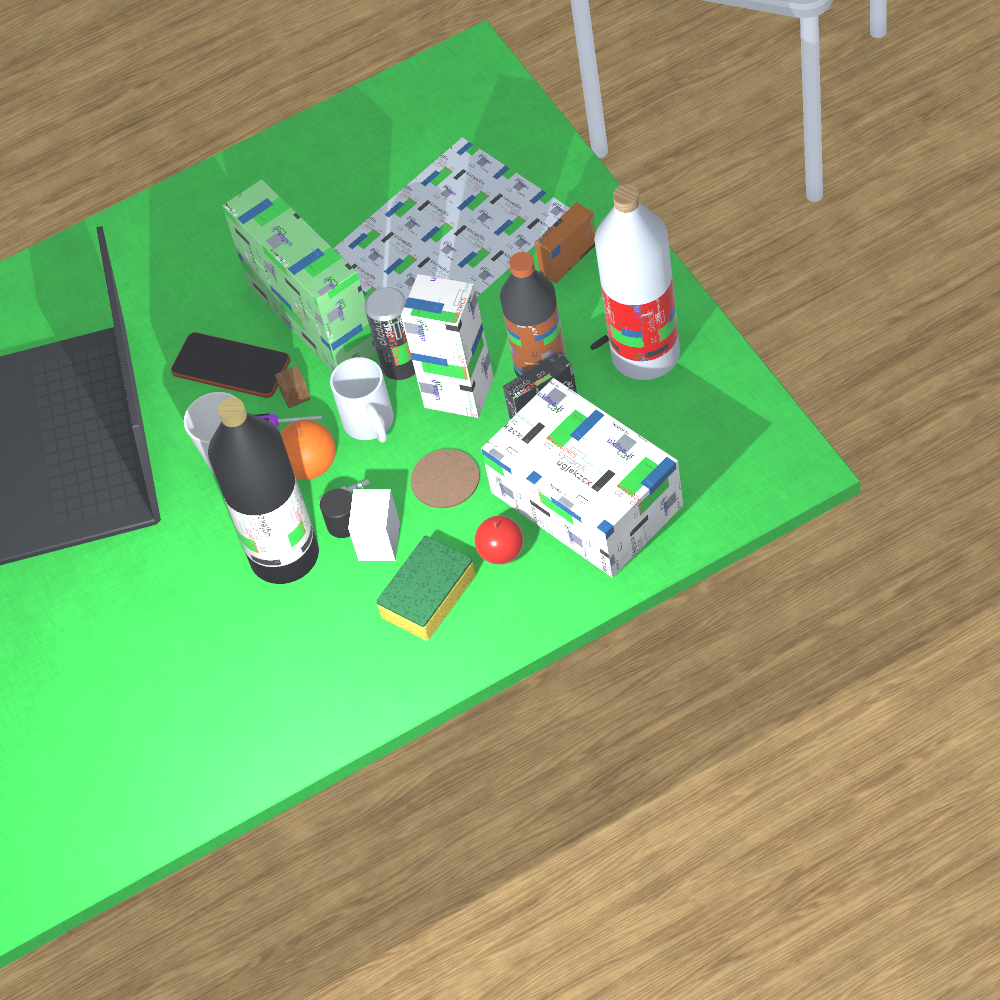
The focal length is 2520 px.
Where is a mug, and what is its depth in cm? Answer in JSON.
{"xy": [362, 399], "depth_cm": 313.1}
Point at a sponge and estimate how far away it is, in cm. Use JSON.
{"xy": [426, 587], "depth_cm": 302.4}
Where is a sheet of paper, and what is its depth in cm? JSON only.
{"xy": [451, 224], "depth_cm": 338.0}
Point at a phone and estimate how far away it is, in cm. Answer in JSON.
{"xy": [230, 364], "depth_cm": 328.5}
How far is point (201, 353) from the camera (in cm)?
330.1
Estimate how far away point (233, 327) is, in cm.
332.9
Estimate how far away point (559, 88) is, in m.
4.404
